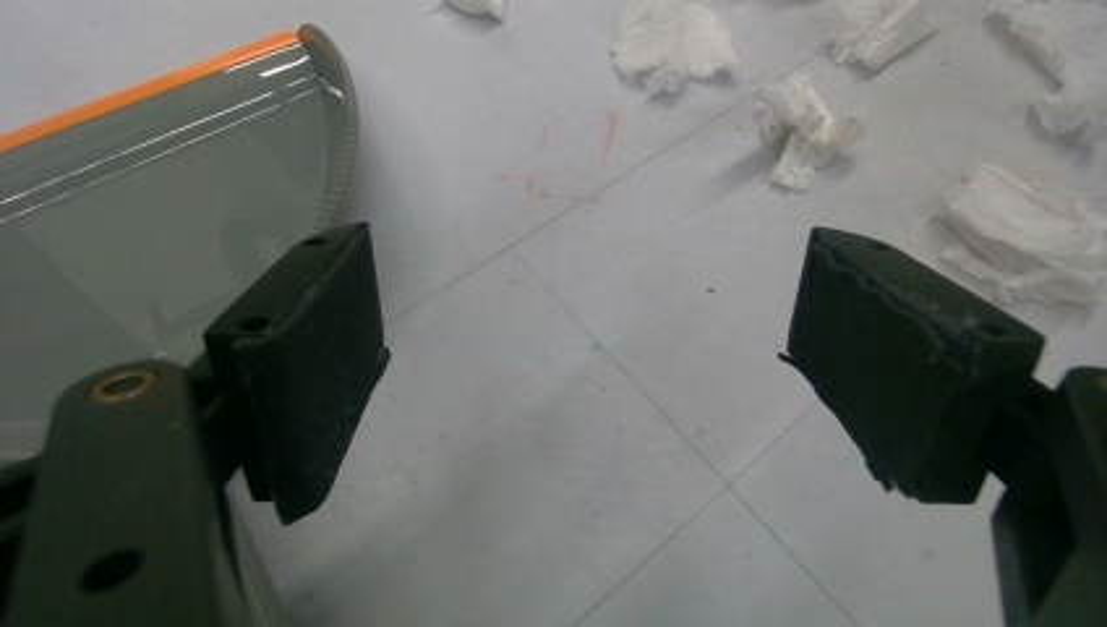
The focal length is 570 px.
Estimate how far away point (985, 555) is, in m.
0.134
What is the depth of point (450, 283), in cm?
17.2
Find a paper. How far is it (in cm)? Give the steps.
Position in the image: (669, 45)
Endpoints: (612, 47), (732, 47)
Apparent size = 732 - 612 = 120 px
True size ~ 4.7 cm
Depth = focal length * true size / apparent size = 570 * 4.7 / 120 = 22.3 cm
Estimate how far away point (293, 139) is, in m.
0.199
